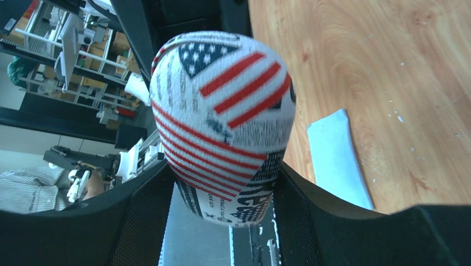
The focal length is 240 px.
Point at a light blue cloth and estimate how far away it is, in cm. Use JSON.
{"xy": [337, 173], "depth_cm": 32.8}
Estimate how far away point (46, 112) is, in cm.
439.8
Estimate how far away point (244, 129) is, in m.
0.09
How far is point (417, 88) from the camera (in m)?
0.27
